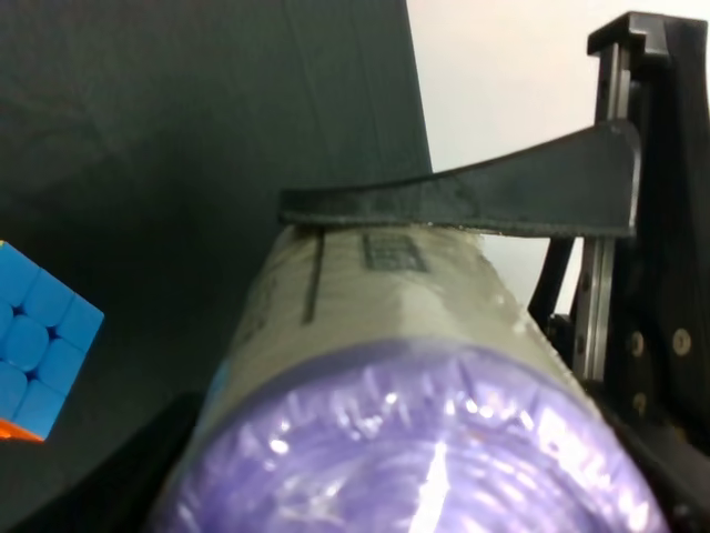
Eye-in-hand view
Question: What depth would a depth sensor at the camera report for the spot at (393, 201)?
Answer: about 14 cm

Question: Which is closer: the spot at (192, 148), the spot at (416, 436)?
Answer: the spot at (416, 436)

Question: I'd like the distance from the camera to the spot at (555, 99).
Answer: about 56 cm

Question: Please report the distance between the lens and the spot at (484, 144).
Answer: about 60 cm

